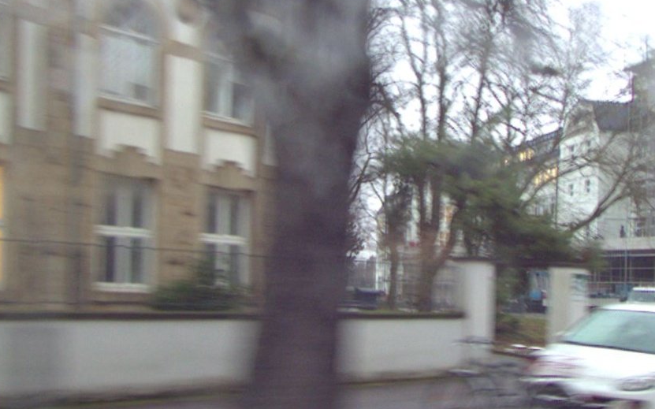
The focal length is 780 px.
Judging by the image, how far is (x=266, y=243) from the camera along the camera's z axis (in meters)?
5.38

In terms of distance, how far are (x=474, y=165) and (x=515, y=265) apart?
395 cm

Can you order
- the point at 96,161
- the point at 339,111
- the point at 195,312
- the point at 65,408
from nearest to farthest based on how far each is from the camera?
the point at 339,111
the point at 65,408
the point at 195,312
the point at 96,161

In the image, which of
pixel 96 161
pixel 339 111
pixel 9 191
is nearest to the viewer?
pixel 339 111

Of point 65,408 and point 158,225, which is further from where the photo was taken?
point 158,225

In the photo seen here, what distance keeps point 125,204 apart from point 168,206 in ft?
10.2

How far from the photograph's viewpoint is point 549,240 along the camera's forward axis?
20016 millimetres

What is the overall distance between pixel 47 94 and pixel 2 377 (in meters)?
4.86

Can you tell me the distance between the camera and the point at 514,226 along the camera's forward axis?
21.2 meters

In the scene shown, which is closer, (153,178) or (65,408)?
(65,408)

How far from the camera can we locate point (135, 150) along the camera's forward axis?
15.7 metres

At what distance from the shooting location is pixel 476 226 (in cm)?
2041

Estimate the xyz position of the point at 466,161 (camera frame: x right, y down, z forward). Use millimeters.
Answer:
(3756, -1114, 21761)

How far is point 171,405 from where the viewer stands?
8.60 m

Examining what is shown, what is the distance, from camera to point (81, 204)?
15.0 meters

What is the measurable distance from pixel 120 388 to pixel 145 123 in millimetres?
8248

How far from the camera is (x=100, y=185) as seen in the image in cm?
1551

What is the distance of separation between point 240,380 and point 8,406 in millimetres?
3797

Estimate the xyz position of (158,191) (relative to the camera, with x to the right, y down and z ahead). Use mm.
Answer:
(-3488, -245, 16136)

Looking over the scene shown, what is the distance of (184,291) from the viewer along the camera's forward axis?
379 inches

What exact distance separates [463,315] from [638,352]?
500cm

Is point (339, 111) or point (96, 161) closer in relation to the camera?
point (339, 111)

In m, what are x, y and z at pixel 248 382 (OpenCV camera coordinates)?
(-0.56, 1.20, 5.37)
